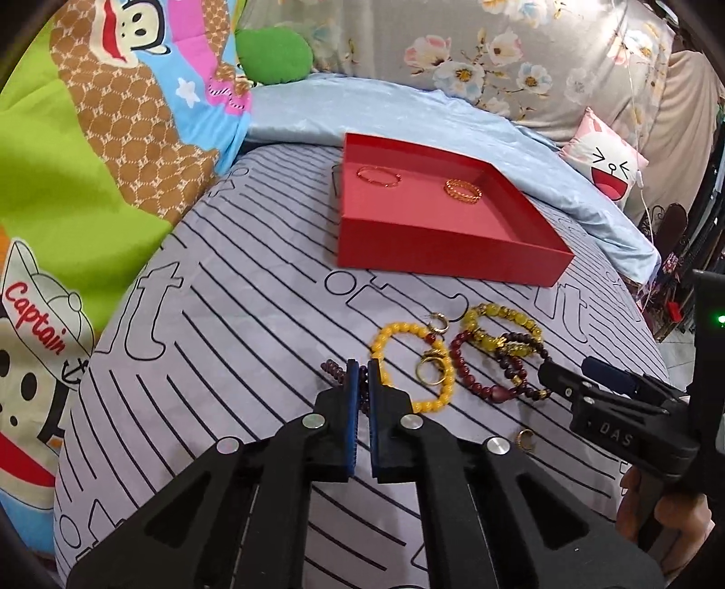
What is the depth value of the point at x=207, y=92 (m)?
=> 0.360 m from the camera.
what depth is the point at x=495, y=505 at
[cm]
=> It's roughly 4.9 cm from the lens.
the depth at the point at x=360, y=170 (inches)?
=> I'd estimate 14.4 in.
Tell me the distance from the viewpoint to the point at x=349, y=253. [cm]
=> Around 22.0 cm.
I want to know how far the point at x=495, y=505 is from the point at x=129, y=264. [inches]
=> Roughly 12.5 in in a straight line.
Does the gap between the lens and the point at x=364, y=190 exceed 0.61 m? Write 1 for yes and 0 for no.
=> 0
